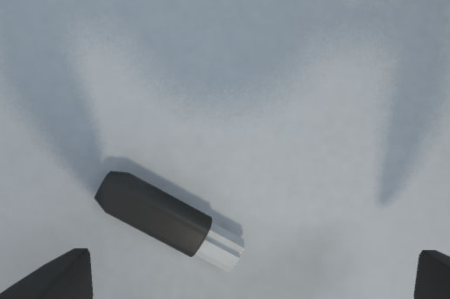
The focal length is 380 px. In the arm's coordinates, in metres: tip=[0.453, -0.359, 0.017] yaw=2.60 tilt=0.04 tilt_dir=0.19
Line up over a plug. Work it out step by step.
Plug: at (168, 219)
Where the gripper would land: (250, 223)
Error right in the picture ≈ -0.030 m
Error up in the picture ≈ 0.007 m
Picture right, in the arm's axes = (cos(yaw), sin(yaw)) = (cos(2.60), sin(2.60)) = (-0.857, 0.516)
Picture up, in the arm's axes = (-sin(yaw), cos(yaw)) = (-0.516, -0.857)
Move = error right × picture right + error up × picture up = -0.030 × (-0.857, 0.516) + 0.007 × (-0.516, -0.857) = (0.022, -0.021) m
Target = tip + move = (0.453, -0.359) + (0.022, -0.021) = (0.475, -0.380) m
Length of the move = √(0.022² + (-0.021)²) = 0.030 m
Lined up to begin with (within 0.02 m)? 0.030 ≥ 0.02, so no
